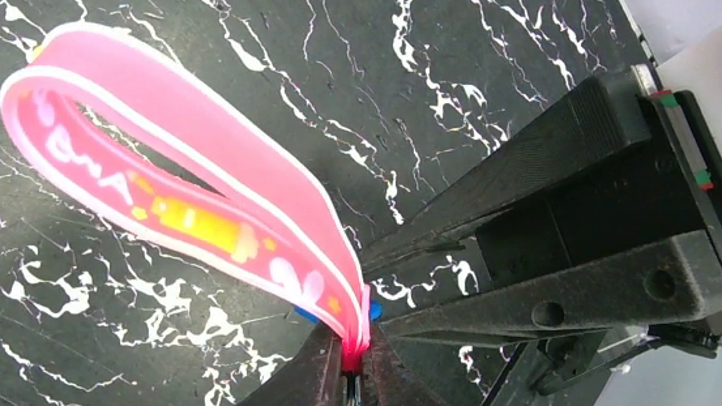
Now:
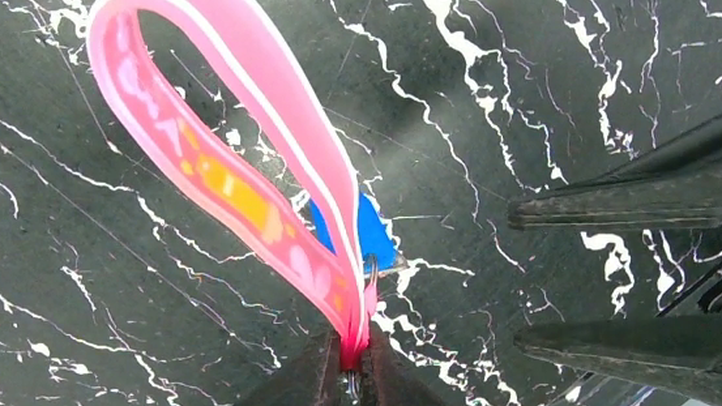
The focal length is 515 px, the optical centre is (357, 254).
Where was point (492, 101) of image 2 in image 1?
hidden
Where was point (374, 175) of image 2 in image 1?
[216, 289]
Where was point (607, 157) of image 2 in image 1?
[410, 242]
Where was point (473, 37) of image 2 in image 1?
hidden
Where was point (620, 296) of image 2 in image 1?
[466, 355]
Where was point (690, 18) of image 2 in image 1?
[435, 135]
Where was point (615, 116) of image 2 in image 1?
[404, 210]
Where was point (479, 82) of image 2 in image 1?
hidden
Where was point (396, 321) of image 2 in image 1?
out of view
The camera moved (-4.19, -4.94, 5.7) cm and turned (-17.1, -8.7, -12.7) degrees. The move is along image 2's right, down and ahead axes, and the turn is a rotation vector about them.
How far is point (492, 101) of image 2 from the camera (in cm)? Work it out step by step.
Match in image 1: hidden, so can't triangulate
Depth by eye ≈ 27.9 cm
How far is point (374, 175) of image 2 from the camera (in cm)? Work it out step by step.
Match in image 1: (216, 289)
Lens distortion: small
Without the rotation = (216, 289) rotated by (17.1, 8.7, 12.7) degrees = (307, 112)
Shift in x = 307 - 374 = -67 px
Pixels from centre = 307 - 357 = -50 px
Depth = (focal length · move right - pixels from centre · move ahead) / shift = (515 · (-4.19) - (-50) · 5.7) / (-67) = (-2157.85 - (-285)) / (-67) = -1872.85 / (-67) = 28.0 cm
